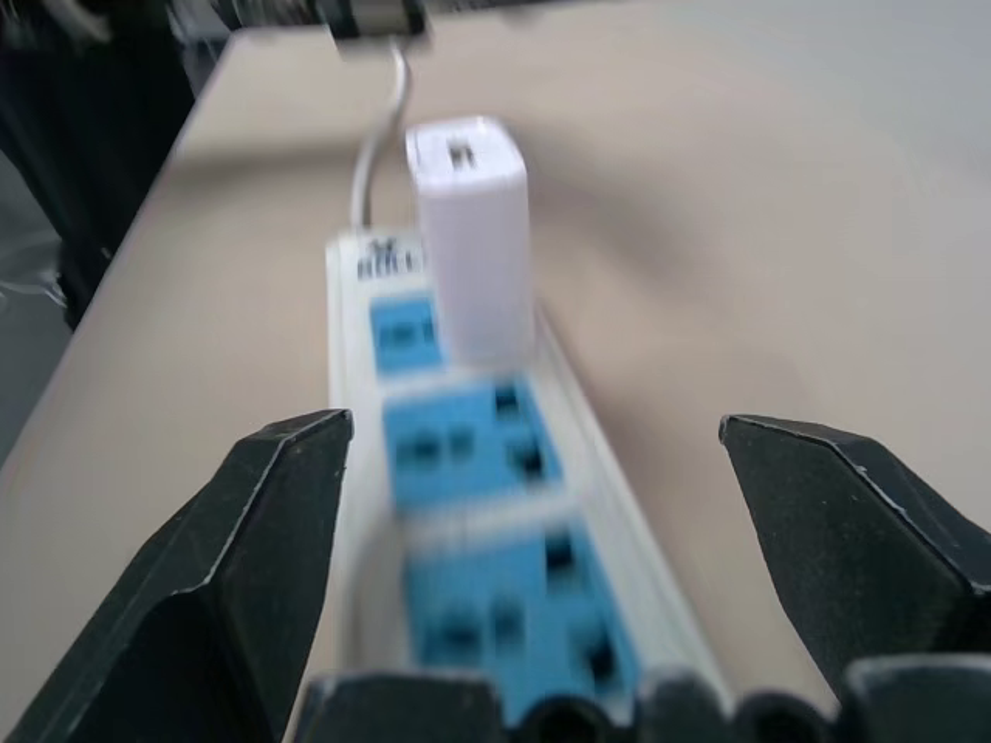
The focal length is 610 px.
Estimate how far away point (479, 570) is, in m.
0.112
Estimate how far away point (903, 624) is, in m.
0.064
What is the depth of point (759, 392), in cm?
17.5
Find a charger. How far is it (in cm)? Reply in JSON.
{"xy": [468, 249], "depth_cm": 13.4}
